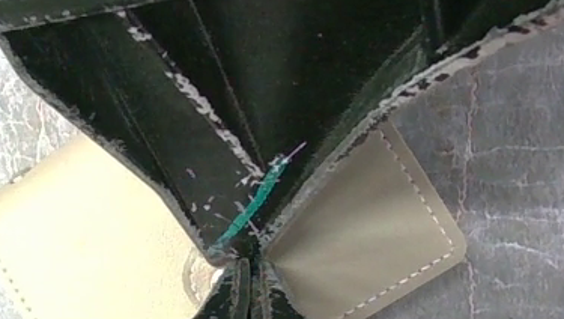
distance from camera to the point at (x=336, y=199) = 0.16 m
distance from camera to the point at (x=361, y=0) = 0.09 m
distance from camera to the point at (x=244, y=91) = 0.11 m
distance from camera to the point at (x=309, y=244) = 0.16 m
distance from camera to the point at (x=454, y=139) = 0.17 m
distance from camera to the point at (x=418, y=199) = 0.16 m
